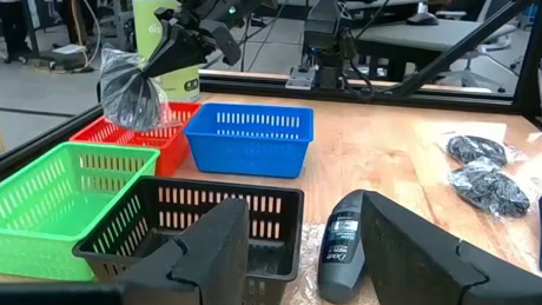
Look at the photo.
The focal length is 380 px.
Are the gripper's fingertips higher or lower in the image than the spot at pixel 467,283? higher
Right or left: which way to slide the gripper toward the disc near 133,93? left
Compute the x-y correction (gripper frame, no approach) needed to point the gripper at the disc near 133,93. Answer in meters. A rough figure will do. 0.17 to the left and 0.05 down
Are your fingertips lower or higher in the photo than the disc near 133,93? lower
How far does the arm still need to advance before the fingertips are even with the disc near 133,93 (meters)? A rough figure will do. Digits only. 0.35
